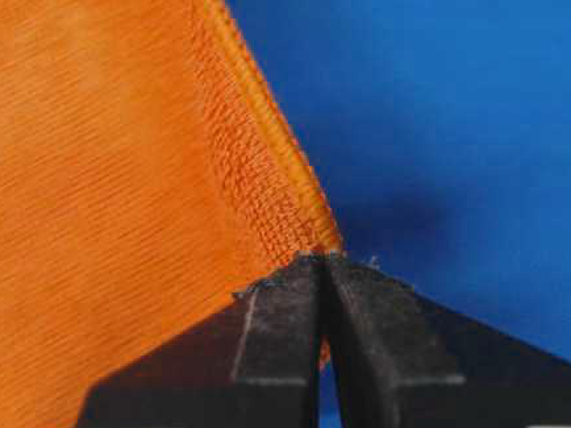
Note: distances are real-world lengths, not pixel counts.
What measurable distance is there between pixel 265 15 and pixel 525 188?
0.087 metres

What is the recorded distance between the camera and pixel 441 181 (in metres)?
0.228

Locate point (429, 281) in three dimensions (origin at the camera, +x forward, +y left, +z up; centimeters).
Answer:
(22.0, -3.7, -1.7)

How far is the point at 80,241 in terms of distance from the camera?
20.6 centimetres

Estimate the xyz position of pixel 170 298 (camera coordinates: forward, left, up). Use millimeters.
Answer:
(203, 27, -20)

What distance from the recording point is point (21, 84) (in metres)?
0.220

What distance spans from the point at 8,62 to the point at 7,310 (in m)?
0.066

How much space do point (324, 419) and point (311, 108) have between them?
3.27 inches

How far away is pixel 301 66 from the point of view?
0.781 ft

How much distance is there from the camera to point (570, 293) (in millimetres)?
219

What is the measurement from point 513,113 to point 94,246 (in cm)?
11.7

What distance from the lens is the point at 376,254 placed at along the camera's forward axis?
222mm

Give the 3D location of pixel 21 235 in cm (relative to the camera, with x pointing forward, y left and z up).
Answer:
(20.7, 6.4, -0.5)

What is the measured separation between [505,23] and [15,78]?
0.439ft

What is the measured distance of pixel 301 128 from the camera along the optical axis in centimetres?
23.3

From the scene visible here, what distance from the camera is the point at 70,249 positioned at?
20.5 cm

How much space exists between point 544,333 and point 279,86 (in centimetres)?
9.6

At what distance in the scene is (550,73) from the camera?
0.237 m
